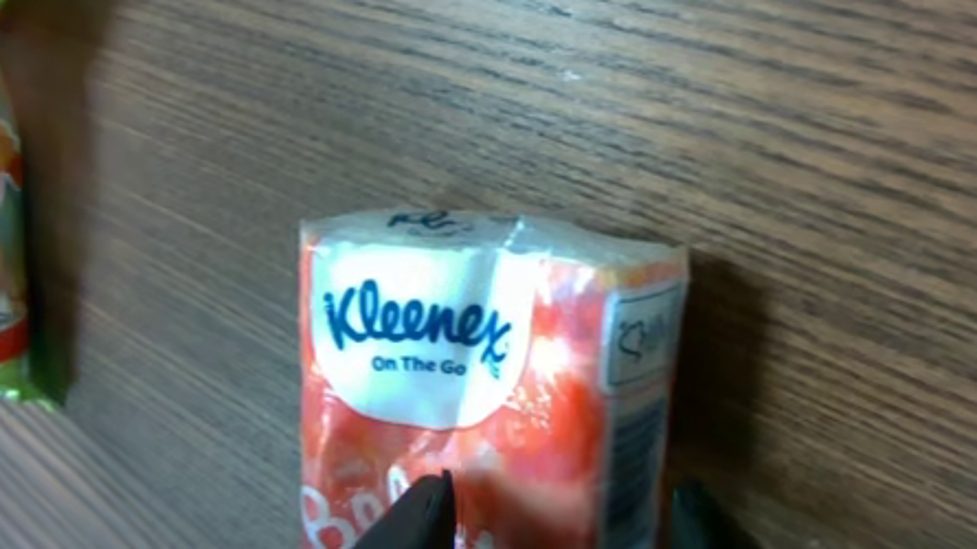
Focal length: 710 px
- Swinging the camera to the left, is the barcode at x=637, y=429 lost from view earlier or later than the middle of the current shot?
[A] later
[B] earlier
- [B] earlier
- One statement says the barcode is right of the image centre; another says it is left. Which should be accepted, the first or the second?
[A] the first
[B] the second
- [A] the first
